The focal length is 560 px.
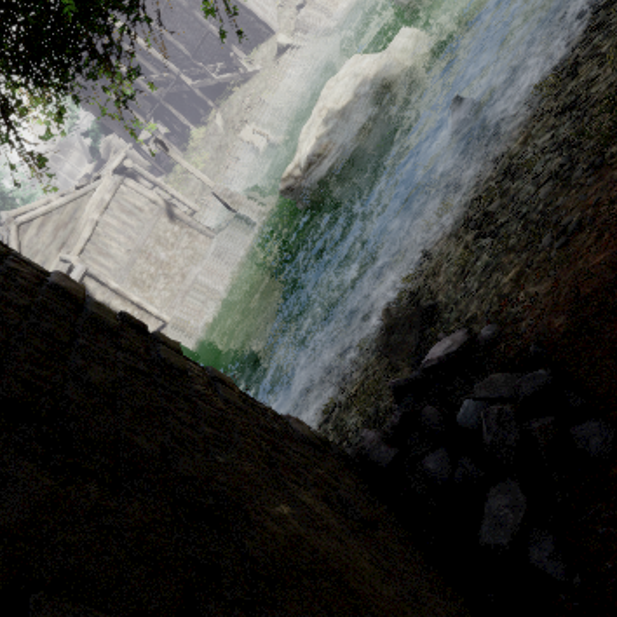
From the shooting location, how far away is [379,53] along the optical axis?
21.9 meters

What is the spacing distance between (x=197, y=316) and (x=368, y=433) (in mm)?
19452

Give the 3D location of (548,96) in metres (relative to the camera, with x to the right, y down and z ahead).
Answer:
(4.24, -3.74, 11.69)

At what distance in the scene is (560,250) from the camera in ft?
26.5

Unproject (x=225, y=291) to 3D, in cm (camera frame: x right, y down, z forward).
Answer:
(-396, -68, 2601)

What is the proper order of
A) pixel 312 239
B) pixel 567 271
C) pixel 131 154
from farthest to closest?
1. pixel 131 154
2. pixel 312 239
3. pixel 567 271

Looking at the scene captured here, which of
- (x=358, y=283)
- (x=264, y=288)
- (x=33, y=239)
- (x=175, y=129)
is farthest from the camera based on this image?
(x=175, y=129)

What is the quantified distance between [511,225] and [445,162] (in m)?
5.57

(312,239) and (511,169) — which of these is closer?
(511,169)

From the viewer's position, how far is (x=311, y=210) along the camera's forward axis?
2248cm

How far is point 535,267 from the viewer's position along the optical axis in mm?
8348

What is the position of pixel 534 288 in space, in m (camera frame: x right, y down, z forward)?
(2.92, -0.19, 8.06)

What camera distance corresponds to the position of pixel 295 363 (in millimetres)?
15987

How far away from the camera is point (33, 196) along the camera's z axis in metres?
46.2

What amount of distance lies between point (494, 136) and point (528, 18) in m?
4.83

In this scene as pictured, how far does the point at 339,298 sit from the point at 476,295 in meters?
6.86

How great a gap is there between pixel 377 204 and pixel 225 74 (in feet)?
86.2

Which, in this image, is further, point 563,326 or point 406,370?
point 406,370

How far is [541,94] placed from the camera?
39.7ft

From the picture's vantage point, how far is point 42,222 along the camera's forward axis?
2590 centimetres

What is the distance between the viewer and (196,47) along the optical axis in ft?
127

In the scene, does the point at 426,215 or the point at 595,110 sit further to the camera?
the point at 426,215

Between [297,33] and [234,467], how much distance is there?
117 ft
